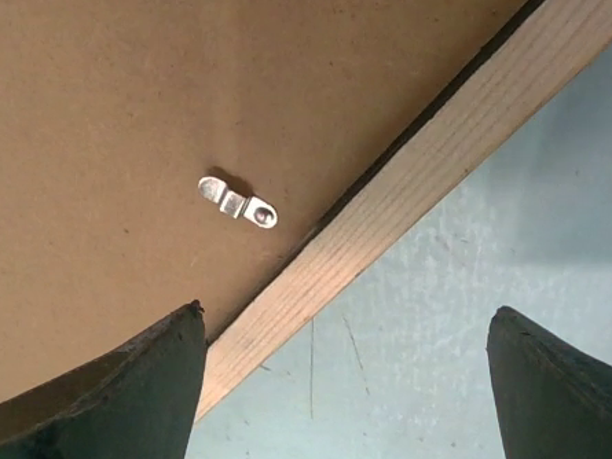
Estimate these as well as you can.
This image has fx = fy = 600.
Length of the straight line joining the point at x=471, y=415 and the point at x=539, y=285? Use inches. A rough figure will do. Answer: about 2 in
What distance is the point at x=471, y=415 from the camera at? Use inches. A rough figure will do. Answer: about 7 in
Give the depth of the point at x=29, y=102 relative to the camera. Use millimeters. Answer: about 181 mm
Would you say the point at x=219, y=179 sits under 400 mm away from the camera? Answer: yes
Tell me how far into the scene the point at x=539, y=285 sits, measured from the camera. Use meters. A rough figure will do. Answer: about 0.16 m
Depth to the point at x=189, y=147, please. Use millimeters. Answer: about 169 mm
